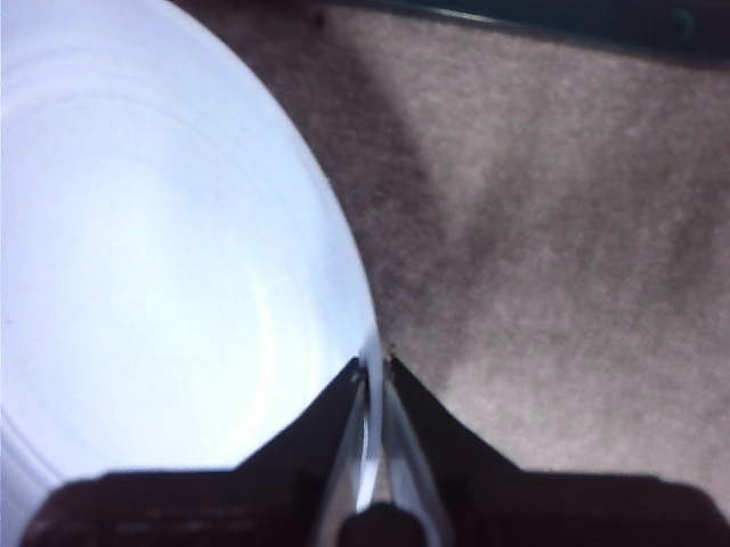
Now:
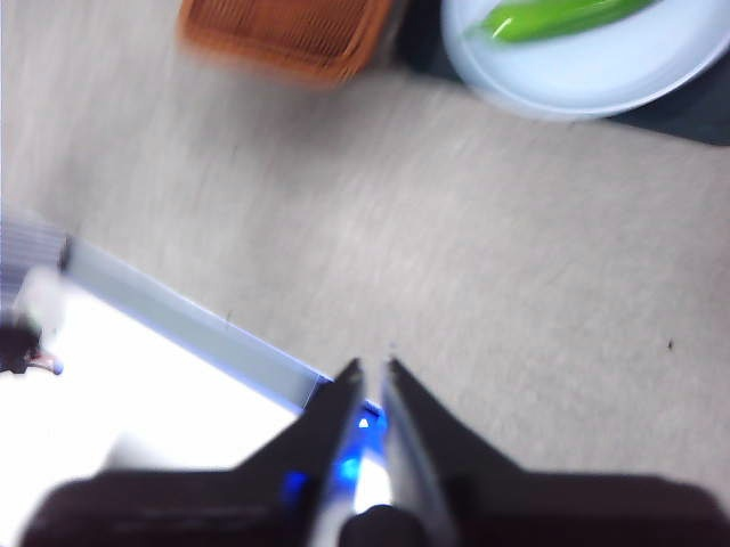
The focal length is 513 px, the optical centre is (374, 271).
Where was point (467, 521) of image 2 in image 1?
on the gripper
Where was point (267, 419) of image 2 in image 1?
out of view
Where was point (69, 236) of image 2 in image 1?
out of view
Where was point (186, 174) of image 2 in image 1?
out of view
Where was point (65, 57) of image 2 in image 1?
out of view
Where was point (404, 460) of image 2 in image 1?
on the gripper
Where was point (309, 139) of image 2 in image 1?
out of view
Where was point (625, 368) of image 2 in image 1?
out of view
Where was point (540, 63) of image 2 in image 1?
out of view
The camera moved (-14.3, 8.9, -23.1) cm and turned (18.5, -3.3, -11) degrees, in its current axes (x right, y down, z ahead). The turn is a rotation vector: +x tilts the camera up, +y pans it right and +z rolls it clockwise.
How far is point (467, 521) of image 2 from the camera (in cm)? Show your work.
In image 1: it moves with the camera, so can't triangulate
Depth ≈ 6.5 cm
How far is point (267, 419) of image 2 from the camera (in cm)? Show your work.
In image 1: out of view, so can't triangulate
Depth ≈ 44.1 cm
